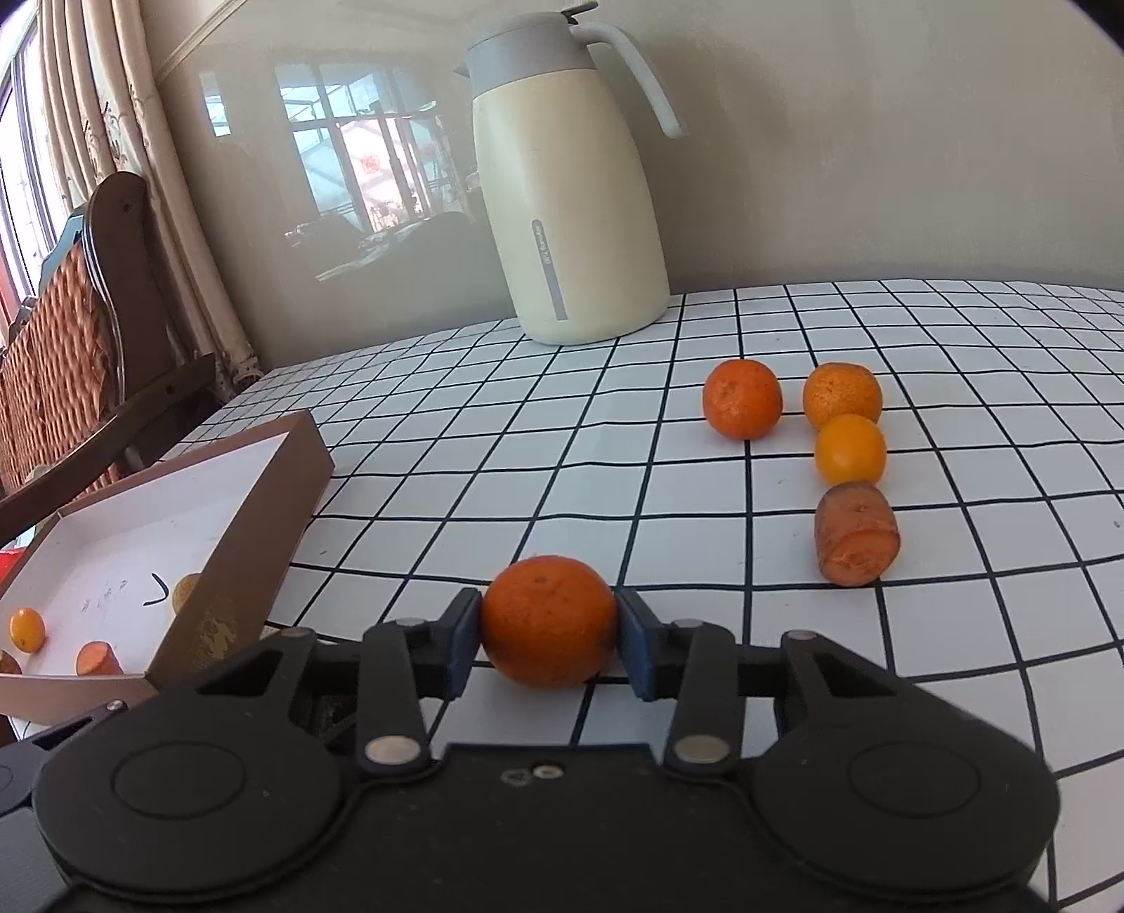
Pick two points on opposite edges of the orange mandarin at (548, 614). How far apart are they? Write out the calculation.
True span ≈ 3.4 cm
Opposite edges: (548, 555), (548, 690)
Span in pixels = 690 - 555 = 135 px
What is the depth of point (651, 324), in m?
0.40
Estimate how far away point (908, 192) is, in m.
0.34
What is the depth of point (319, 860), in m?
0.04
